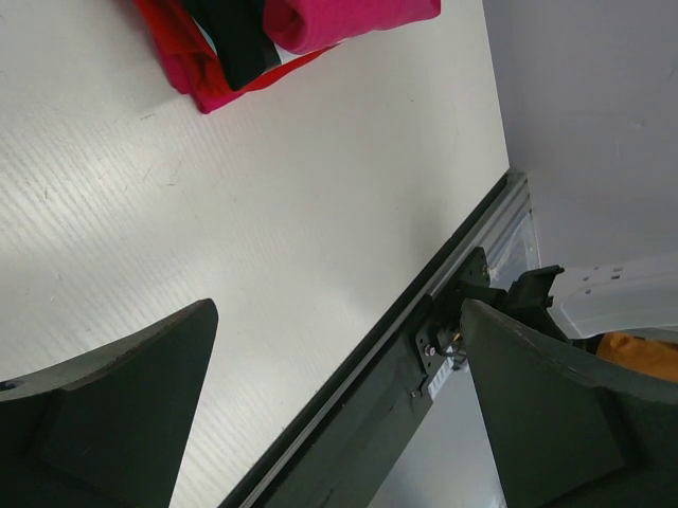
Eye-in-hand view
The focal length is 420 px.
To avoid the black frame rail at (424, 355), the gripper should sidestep left.
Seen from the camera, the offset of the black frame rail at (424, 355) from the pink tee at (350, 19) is 96 millimetres to the right, 242 millimetres down and 286 millimetres forward.
